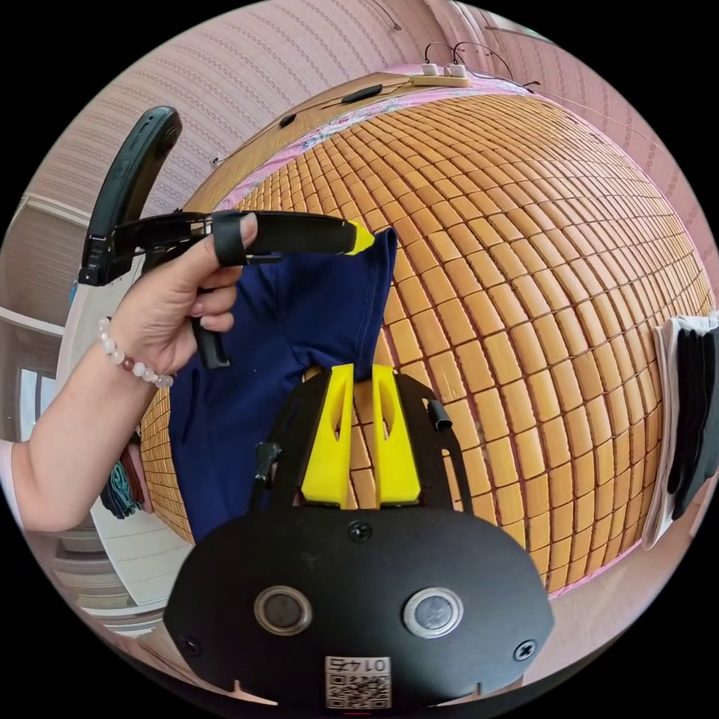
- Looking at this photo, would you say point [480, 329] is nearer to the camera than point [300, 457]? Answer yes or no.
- no
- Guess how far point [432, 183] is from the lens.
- 182mm
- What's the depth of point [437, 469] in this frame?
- 64mm
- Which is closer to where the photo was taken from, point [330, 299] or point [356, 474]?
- point [356, 474]
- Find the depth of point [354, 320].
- 190mm
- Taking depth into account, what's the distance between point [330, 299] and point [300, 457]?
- 168mm
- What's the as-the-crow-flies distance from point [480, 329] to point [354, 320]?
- 109mm
